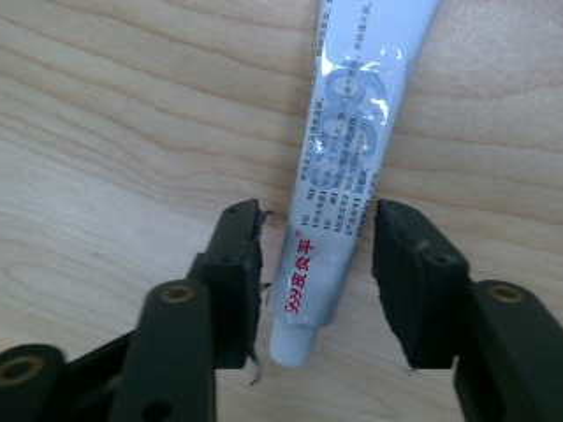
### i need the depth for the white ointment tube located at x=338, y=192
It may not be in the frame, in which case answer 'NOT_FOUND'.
Roughly 0.098 m.

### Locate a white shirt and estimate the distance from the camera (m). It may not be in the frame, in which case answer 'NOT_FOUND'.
NOT_FOUND

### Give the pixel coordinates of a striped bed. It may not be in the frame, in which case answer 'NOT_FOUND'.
NOT_FOUND

